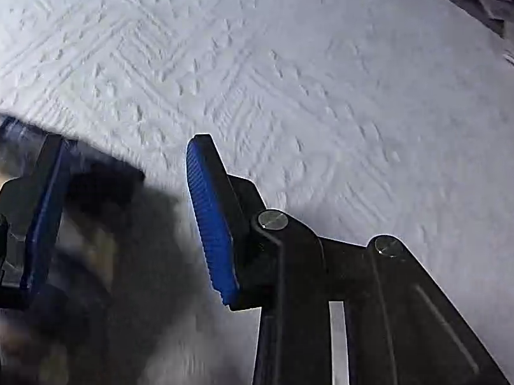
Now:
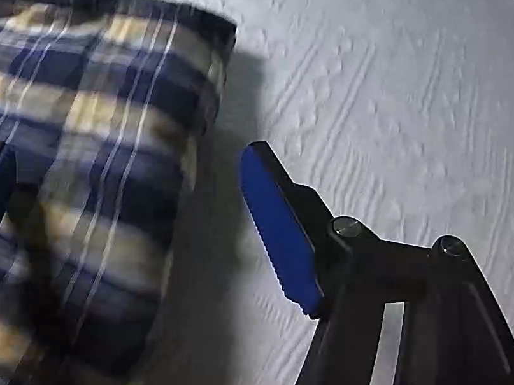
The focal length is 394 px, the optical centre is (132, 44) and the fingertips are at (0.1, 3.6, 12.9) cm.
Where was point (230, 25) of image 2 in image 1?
[135, 171]
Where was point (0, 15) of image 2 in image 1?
out of view
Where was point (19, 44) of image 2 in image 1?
out of view
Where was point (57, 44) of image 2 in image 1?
out of view
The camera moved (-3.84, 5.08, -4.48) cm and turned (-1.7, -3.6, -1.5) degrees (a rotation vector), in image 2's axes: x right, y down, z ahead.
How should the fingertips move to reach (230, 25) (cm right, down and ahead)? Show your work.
Match in image 1: (135, 171)
Lens distortion: small
Without the rotation = (135, 171) rotated by (1.7, 3.6, 1.5) degrees = (157, 159)
Shift in y = 159 − 25 = 134 px
Pixels from centre = 159 − 44 = 115 px
Depth = (focal length × move down − pixels from centre × move ahead) / shift = (394 × 5.08 − 115 × (-4.48)) / 134 = (2001.52 − (-515.2)) / 134 = 2516.72 / 134 = 18.8 cm
Right of the camera = (x − centre x) × depth / focal length = (230 − 132) × 18.8 / 394 = 4.7 cm
Down from the camera = (y − centre y) × depth / focal length = (25 − 44) × 18.8 / 394 = -0.9 cm
From the fingertips = (right, down, depth) − fingertips = (4.7, -0.9, 18.8) − (0.1, 3.6, 12.9) = (4.6, -4.5, 5.9) cm
Would the fingertips close on that exact spot? no
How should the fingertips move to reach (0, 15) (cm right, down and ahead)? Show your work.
Match in image 1: out of view, so can't triangulate
Depth ≈ 17.4 cm
Right of the camera ≈ -6.1 cm
Down from the camera ≈ -1.3 cm
From the fingertips = (right, down, depth) − fingertips = (-6.1, -1.3, 17.4) − (0.1, 3.6, 12.9) = (-6.2, -4.9, 4.5) cm
Would the fingertips close on that exact spot? no
